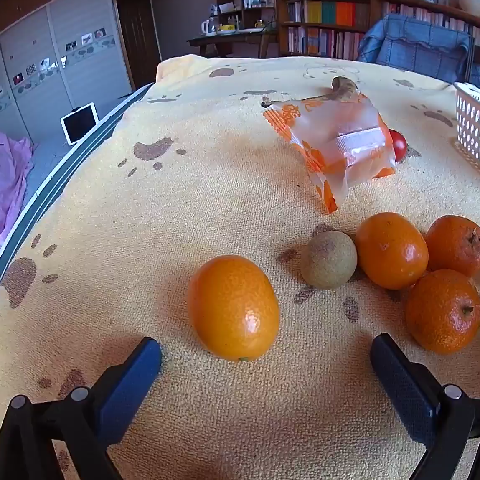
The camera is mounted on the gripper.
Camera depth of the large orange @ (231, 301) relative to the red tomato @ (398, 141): closer.
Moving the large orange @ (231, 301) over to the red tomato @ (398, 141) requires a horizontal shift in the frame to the right.
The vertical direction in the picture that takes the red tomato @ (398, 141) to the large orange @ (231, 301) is down.
